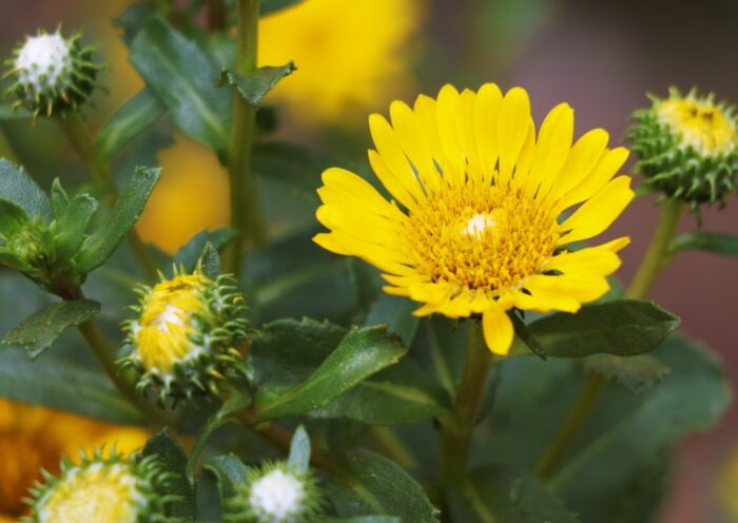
**Length of the flower center at 481,236 (longest side)?
A: 0.021 meters
B: 0.010 meters**
A

**Where along the depth axis is the flower center at 481,236, counting from the camera?
A: 0.121 meters
B: 0.224 meters**
B

**Of the green leaf at 603,329 and the flower stalk at 595,379, which is a longer way from the camera?
A: the flower stalk
B: the green leaf**
A

